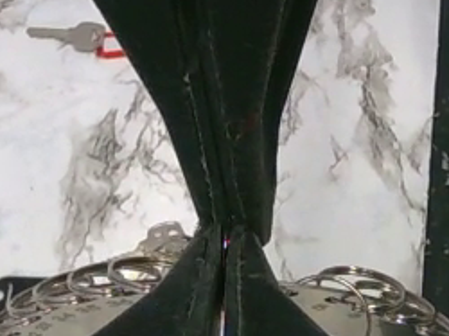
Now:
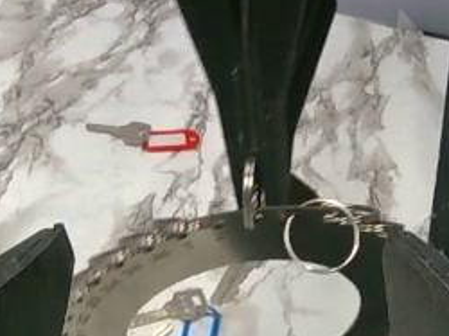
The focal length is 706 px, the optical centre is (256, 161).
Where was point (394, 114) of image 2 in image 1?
out of view
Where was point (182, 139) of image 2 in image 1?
hidden
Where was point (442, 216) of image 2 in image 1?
[444, 114]
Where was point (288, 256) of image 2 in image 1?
moved
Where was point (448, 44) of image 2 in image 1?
out of view
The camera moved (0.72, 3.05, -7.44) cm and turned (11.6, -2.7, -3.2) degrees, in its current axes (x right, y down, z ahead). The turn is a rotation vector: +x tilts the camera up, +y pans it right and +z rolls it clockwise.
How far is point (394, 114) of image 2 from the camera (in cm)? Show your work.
In image 1: out of view, so can't triangulate
Depth by eye ≈ 62.4 cm
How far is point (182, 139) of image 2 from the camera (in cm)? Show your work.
In image 1: hidden, so can't triangulate
Depth by eye ≈ 57.2 cm
